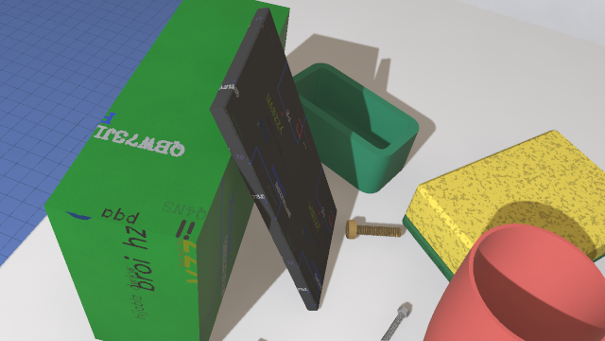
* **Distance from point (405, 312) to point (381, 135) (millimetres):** 105
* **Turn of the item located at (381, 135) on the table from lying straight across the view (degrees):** 41
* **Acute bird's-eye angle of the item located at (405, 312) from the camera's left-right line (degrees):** 54
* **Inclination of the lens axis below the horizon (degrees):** 48
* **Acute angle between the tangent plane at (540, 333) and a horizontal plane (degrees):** 85
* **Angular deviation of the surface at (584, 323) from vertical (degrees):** 1
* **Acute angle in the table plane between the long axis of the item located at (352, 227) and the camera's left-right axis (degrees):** 1
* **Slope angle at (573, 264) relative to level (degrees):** 90
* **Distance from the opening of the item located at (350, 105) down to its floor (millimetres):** 25
